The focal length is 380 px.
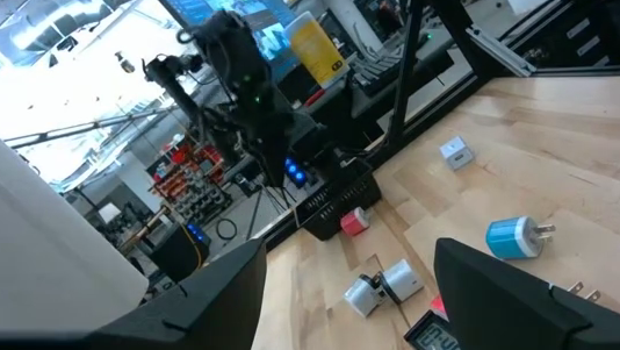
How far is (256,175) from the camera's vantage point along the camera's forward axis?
46.81 inches

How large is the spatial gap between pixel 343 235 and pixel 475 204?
23.3cm

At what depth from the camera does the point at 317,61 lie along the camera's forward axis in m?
1.115

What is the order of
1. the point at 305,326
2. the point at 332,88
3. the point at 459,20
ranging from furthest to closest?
the point at 332,88 → the point at 459,20 → the point at 305,326

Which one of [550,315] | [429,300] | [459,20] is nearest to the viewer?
[550,315]

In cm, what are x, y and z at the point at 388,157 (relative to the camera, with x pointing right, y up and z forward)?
(15.7, 3.4, 75.0)

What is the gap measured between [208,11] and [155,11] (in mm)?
3294

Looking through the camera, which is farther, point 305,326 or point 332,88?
point 332,88

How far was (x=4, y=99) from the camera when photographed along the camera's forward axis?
354.6 centimetres

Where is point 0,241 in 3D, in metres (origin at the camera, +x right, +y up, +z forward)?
(-0.247, -0.053, 0.300)

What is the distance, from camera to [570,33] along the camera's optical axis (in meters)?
0.697

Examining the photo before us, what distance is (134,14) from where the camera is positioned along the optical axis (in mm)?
3801

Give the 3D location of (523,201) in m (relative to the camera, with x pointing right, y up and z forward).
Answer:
(0.216, -0.027, 0.374)

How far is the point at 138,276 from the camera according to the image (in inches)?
15.70

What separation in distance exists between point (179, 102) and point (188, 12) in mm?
280

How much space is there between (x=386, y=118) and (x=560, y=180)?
70.1 cm

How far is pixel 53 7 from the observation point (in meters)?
3.430

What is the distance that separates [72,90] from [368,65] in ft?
11.810

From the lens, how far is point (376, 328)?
369 millimetres

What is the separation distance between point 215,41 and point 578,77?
0.489 m

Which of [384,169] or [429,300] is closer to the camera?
[429,300]

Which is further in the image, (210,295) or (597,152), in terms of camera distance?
(597,152)

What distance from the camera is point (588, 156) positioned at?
36.1 centimetres
